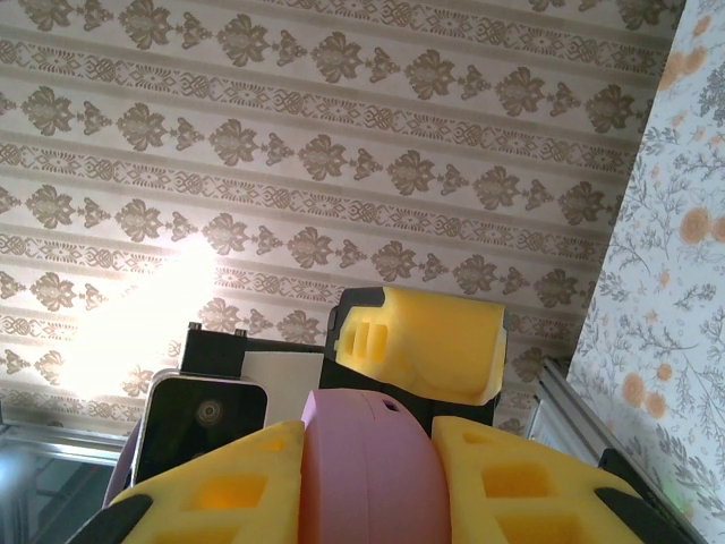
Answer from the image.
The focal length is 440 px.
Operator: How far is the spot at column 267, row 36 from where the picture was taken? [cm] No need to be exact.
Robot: The z-distance from the camera to the spot at column 267, row 36 is 62 centimetres.
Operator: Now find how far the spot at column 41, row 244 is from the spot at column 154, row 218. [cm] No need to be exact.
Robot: The vector from the spot at column 154, row 218 to the spot at column 41, row 244 has a length of 19 centimetres.
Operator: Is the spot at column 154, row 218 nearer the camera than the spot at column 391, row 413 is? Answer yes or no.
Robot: no
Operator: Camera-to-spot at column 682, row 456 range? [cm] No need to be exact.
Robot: The spot at column 682, row 456 appears at a camera distance of 44 centimetres.
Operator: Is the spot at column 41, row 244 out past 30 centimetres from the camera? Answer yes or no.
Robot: yes
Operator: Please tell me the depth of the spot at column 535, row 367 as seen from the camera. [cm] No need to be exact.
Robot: The estimated depth of the spot at column 535, row 367 from the camera is 76 centimetres.
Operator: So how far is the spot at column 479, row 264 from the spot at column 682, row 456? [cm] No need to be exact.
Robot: The segment joining the spot at column 479, row 264 and the spot at column 682, row 456 has a length of 36 centimetres.
